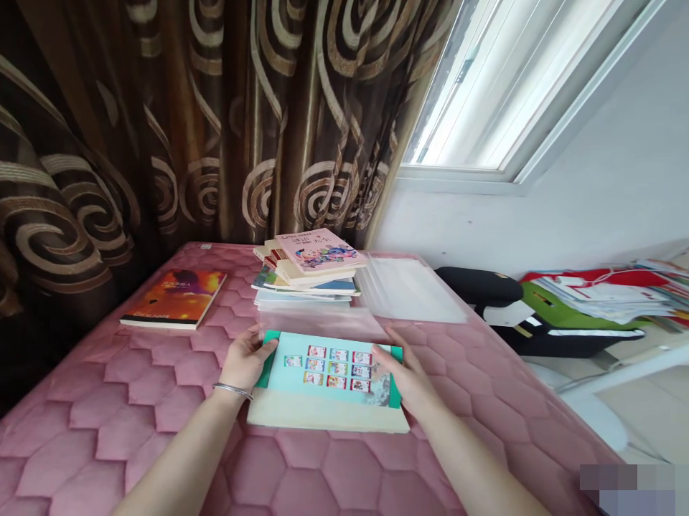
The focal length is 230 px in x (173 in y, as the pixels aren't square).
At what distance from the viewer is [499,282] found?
1.058 metres

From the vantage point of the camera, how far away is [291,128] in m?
0.544

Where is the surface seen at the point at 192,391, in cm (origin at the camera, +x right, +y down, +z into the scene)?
(-22.4, 26.8, 29.5)

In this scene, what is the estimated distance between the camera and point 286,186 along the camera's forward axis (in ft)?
2.190

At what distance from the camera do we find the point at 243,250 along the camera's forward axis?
68.4cm

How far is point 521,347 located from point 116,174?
2.233m

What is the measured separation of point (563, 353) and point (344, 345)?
2123mm

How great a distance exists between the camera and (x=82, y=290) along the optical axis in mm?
291

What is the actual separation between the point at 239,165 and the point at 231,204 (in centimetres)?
15.4

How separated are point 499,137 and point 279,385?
1.273 meters

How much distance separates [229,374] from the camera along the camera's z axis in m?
0.278

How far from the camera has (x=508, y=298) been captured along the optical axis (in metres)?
1.053

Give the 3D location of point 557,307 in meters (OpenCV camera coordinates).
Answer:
(0.939, 0.303, 1.310)

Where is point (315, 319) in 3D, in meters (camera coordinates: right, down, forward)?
(-0.062, 0.170, 0.465)

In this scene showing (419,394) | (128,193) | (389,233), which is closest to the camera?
(419,394)

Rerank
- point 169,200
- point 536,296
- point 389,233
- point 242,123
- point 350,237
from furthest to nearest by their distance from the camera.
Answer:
point 536,296 > point 389,233 > point 350,237 > point 242,123 > point 169,200

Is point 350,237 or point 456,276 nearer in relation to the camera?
point 350,237

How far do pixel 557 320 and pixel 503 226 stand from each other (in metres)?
0.660

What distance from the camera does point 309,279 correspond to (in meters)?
0.444

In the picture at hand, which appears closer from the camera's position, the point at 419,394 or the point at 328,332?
the point at 419,394

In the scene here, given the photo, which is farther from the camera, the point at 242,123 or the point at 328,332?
the point at 242,123

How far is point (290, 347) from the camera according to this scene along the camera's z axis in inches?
13.68

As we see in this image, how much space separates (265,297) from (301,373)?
215 mm
